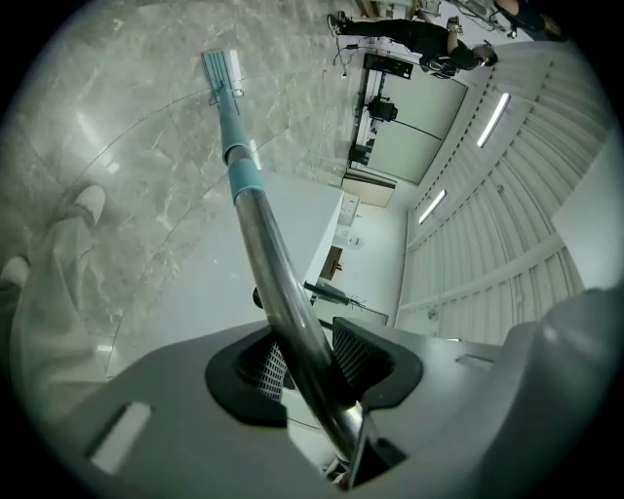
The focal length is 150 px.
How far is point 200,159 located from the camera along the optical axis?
47.6 centimetres

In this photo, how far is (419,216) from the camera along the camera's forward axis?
14.215 feet

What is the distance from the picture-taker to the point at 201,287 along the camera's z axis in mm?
534

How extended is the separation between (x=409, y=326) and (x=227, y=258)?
12.776 ft

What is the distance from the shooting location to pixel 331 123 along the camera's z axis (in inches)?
68.36

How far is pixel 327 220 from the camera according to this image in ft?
2.305

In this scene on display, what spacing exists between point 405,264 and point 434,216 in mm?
1588

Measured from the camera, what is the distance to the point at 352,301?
3.575 meters

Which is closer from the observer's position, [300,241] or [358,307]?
[300,241]

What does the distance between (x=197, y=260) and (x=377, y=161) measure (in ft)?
17.988

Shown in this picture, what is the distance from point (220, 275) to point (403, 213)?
236.30 inches

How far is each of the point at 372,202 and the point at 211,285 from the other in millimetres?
5592

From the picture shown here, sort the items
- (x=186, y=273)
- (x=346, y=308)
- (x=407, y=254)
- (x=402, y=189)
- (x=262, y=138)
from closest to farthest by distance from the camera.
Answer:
(x=186, y=273)
(x=262, y=138)
(x=346, y=308)
(x=407, y=254)
(x=402, y=189)

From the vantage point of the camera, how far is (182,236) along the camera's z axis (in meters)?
0.533

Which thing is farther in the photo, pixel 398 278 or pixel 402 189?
pixel 402 189

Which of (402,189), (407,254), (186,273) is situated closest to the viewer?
(186,273)

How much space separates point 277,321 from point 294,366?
0.033m

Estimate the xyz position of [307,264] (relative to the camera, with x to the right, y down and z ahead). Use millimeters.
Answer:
(-20, 66, 595)

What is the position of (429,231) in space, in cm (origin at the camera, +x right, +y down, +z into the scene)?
(311.0, -45.5, 330.4)

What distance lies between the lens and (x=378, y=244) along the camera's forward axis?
4.365 m

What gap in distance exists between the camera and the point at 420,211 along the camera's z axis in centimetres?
437.0

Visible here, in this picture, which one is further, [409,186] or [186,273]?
[409,186]

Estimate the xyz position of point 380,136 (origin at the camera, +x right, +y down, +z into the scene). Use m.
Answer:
(2.080, -3.412, 3.618)
